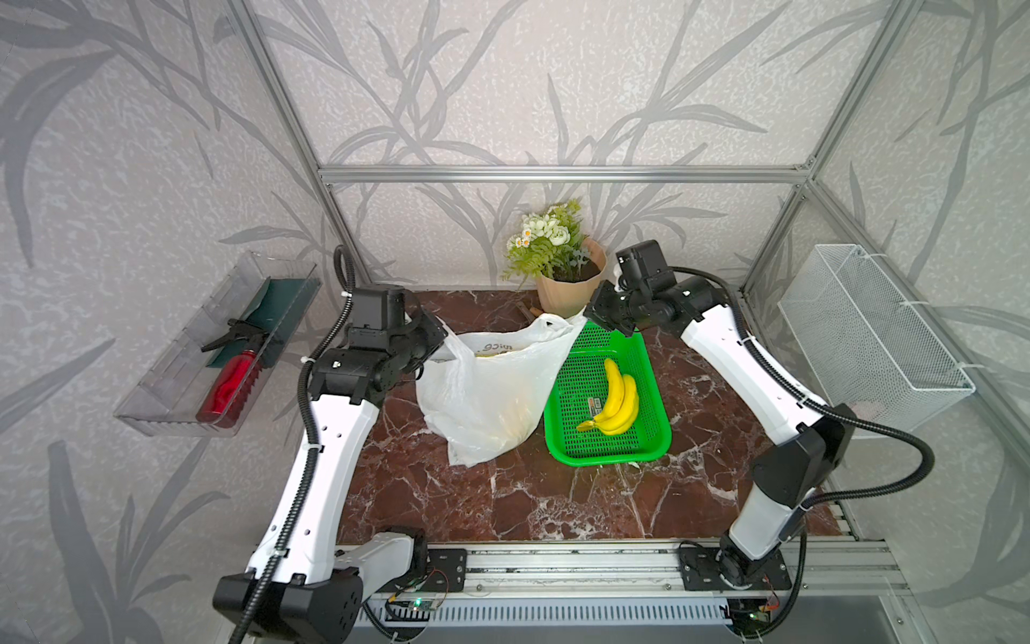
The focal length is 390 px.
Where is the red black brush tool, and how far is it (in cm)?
(227, 393), 59.8 cm
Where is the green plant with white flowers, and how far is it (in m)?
(551, 242), 0.926 m
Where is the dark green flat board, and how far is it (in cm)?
(278, 302), 77.8 cm
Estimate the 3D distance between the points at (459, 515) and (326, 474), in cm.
47.8
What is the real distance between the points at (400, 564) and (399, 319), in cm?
38.5
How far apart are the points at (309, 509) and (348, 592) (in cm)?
10.9
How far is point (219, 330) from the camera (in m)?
0.681
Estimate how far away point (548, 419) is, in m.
0.854
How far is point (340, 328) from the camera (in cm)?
50.9
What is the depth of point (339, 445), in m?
0.423
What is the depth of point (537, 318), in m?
0.782
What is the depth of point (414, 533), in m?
0.656
